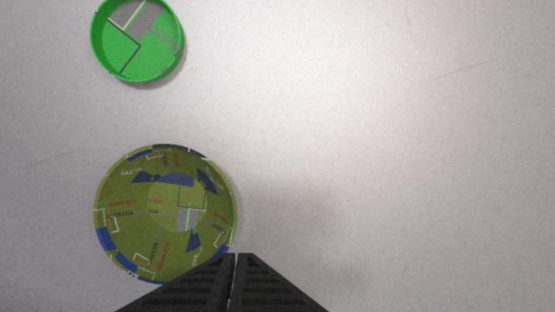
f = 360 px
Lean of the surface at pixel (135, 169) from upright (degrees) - 34°
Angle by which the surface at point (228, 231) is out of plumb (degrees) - 30°
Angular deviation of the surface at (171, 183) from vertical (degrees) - 90°
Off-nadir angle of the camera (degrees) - 8°
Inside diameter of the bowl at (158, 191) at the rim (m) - 0.09 metres
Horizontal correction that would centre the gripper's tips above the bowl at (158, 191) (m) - 0.05 metres
